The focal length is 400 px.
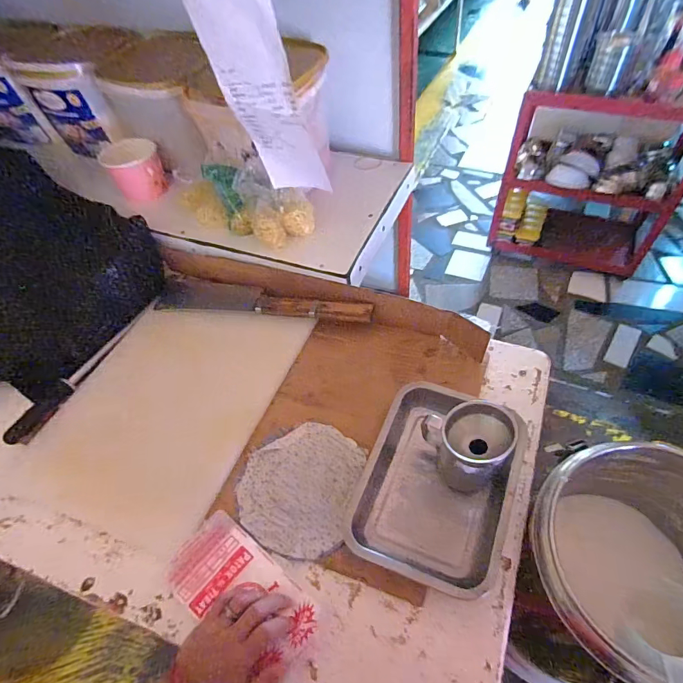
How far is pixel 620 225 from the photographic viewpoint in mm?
1649

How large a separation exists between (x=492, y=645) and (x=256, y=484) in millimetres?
348

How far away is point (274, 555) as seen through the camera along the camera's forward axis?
19.18 inches

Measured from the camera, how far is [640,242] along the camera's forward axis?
161.1cm

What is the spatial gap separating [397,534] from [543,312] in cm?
144.6

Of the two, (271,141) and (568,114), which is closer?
(271,141)

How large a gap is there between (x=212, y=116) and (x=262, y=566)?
2.372ft

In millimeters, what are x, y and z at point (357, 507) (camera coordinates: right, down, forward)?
(23, 210, 480)

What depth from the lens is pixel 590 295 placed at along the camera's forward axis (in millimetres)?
1743

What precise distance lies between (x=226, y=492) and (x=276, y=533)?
9.5 cm

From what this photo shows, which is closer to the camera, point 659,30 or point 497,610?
point 497,610

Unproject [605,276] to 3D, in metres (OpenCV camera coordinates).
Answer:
(1.170, -0.273, 1.713)

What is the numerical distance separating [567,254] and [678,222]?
0.682 metres

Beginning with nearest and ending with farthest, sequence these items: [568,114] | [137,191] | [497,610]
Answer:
[497,610], [137,191], [568,114]

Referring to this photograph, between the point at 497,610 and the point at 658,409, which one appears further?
the point at 658,409

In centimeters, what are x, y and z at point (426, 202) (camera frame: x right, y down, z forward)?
(48.7, -73.6, 227.6)

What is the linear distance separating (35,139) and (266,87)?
850 mm

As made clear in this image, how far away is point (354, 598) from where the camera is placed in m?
0.452

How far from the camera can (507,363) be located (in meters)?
0.640

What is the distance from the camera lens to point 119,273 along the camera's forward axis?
81.1 centimetres

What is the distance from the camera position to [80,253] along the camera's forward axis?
816mm

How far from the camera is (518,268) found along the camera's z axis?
1749 mm

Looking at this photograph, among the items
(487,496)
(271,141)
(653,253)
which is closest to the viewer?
(487,496)
